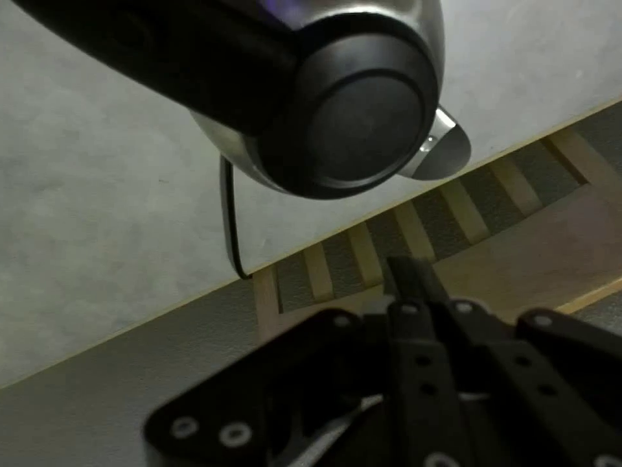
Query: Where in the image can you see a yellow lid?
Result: Yellow lid not found.
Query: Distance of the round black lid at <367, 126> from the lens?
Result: 0.197 m.
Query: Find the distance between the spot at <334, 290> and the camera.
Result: 0.576 m.
